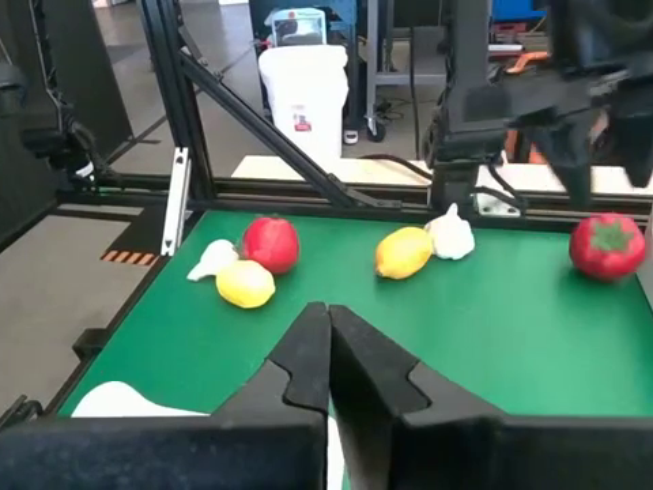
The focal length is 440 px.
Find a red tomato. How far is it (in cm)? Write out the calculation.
Pixel: (607, 240)
Edge pixels: (608, 214), (608, 279)
Apparent size = 279 - 214 = 65 px
Physical size ≈ 6.9 cm
Depth = focal length · physical size / apparent size = 440 · 6.9 / 65 = 46.7 cm
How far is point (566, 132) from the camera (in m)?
0.29
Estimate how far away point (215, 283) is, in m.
0.54
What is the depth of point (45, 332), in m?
1.73
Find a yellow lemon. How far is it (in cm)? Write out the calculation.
Pixel: (245, 279)
Edge pixels: (216, 284), (274, 284)
Apparent size = 274 - 216 = 58 px
Physical size ≈ 6.4 cm
Depth = focal length · physical size / apparent size = 440 · 6.4 / 58 = 48.6 cm
